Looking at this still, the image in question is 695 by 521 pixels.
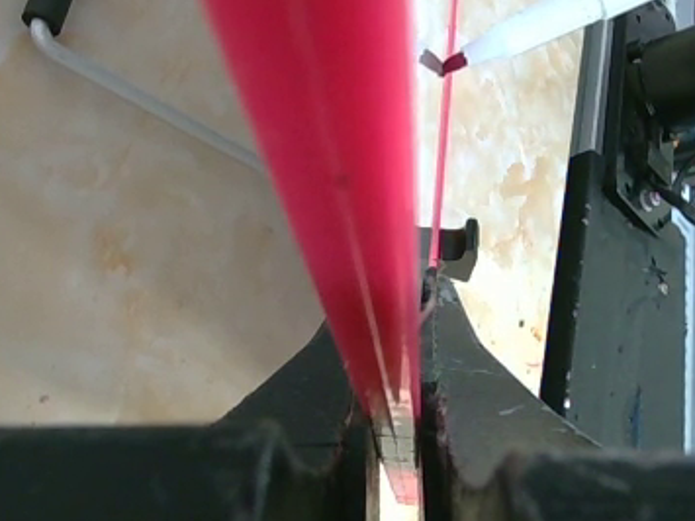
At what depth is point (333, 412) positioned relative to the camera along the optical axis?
8.4 cm

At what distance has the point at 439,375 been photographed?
0.312 feet

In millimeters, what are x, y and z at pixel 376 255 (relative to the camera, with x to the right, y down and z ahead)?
(3, -1, 67)

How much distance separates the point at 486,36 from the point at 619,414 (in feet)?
0.926

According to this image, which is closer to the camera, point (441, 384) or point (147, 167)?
point (441, 384)

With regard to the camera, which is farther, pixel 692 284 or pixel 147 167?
pixel 692 284

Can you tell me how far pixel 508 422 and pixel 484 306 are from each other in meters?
0.248

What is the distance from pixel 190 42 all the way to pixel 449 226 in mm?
132

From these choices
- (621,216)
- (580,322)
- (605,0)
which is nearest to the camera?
(605,0)

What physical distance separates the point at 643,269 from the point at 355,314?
0.392 metres

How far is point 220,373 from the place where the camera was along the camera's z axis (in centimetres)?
22.8

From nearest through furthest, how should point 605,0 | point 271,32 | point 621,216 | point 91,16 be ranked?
1. point 271,32
2. point 605,0
3. point 91,16
4. point 621,216

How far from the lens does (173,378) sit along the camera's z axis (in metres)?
0.217

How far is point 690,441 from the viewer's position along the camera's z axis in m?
0.435

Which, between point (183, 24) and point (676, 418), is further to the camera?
point (676, 418)

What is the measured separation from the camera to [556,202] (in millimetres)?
384

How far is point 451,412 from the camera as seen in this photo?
85 millimetres

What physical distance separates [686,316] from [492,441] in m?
0.429

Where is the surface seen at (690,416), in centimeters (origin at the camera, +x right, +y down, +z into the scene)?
(19.9, 9.0, 44.2)

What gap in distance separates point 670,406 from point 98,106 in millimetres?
346

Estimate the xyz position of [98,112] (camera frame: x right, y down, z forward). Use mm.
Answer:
(-69, -41, 213)

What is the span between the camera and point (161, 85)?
22.8 cm

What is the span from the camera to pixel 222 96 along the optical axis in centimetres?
24.3
